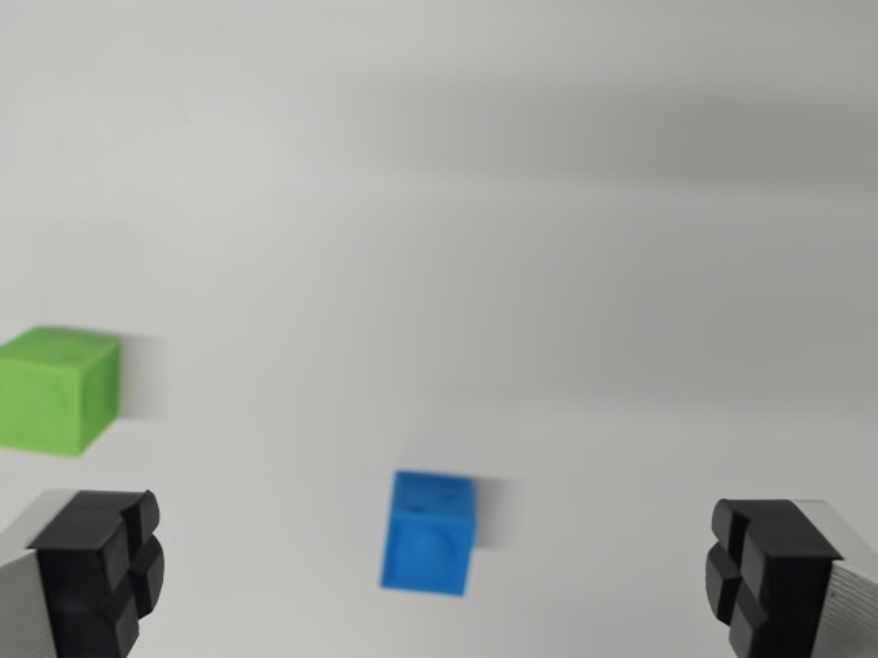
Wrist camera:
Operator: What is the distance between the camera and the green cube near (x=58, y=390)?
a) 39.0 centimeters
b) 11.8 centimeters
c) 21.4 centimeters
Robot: a)
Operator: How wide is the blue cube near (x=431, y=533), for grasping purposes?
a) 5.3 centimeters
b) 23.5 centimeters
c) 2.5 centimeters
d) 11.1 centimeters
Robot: a)
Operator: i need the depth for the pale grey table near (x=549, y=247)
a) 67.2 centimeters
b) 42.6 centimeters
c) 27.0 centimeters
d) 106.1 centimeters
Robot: b)
